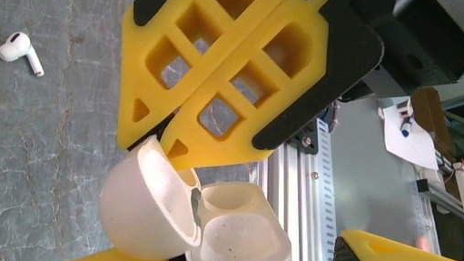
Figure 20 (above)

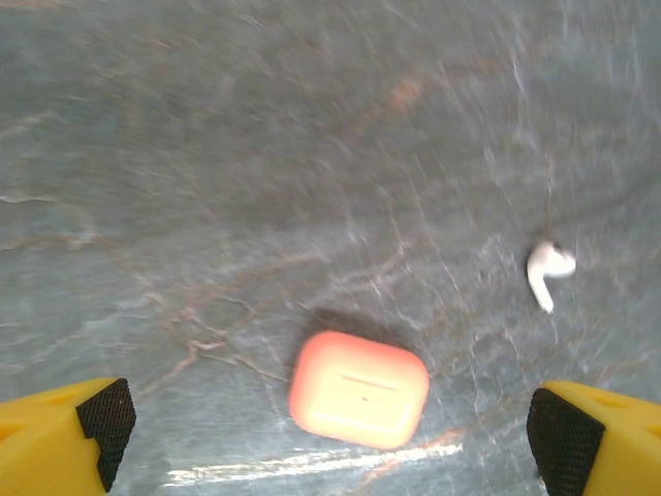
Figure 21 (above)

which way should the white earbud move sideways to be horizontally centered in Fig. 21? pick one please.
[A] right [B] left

[B]

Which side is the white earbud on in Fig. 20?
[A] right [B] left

[B]

